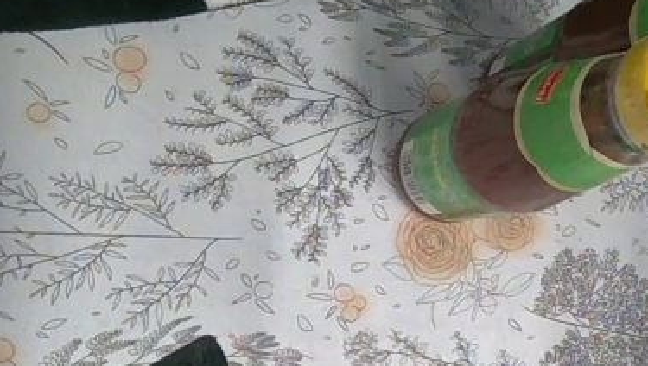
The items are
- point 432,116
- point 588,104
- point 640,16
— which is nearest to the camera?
point 588,104

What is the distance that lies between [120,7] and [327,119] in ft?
0.316

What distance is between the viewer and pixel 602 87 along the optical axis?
0.193 meters

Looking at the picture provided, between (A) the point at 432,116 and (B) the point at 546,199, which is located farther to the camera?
(A) the point at 432,116

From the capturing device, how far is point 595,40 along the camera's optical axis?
0.820 feet

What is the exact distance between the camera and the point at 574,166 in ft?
0.708

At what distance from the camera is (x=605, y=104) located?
0.191 metres

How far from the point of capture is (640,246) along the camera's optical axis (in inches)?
14.86

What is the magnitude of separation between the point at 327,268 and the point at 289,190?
0.039 meters

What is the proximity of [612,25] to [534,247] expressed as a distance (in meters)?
0.147

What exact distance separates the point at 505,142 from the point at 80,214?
184 mm

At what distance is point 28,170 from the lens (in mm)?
327

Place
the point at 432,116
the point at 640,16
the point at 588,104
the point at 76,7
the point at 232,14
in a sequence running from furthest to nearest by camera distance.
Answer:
the point at 232,14 → the point at 76,7 → the point at 432,116 → the point at 640,16 → the point at 588,104

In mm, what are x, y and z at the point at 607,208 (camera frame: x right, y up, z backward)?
(150, -13, -375)

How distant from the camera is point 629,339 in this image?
37.1 centimetres

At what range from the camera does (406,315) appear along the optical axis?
0.350 meters

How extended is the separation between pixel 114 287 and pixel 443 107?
0.513ft

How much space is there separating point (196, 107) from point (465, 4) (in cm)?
14.0

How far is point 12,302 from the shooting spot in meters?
0.321

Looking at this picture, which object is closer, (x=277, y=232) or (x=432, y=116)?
(x=432, y=116)

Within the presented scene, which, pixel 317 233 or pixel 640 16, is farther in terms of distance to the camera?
pixel 317 233

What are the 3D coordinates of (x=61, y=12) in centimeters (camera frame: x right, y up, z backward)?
(-10.2, 6.6, -32.5)

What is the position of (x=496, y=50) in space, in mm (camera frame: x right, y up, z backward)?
(88, 66, -372)
